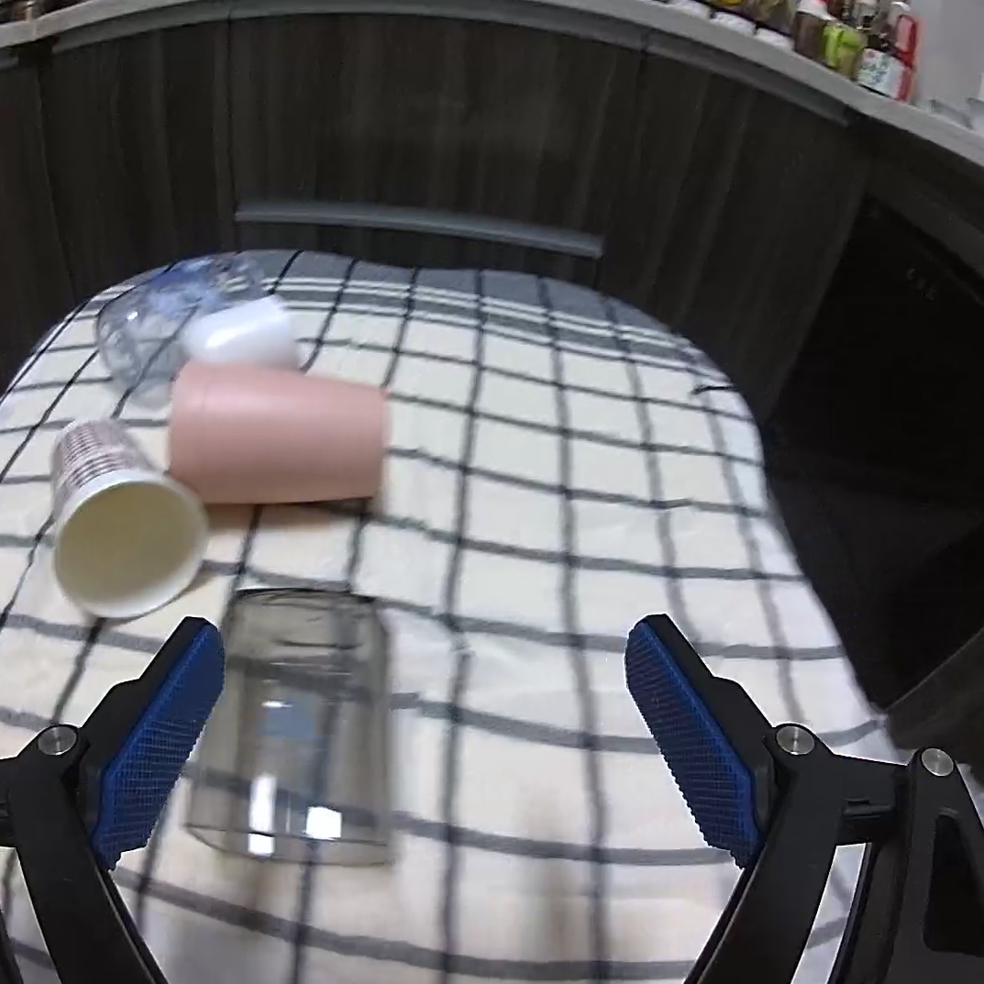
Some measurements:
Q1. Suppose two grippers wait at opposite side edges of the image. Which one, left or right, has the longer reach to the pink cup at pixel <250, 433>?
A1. right

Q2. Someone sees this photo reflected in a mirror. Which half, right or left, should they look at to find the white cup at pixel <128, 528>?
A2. right

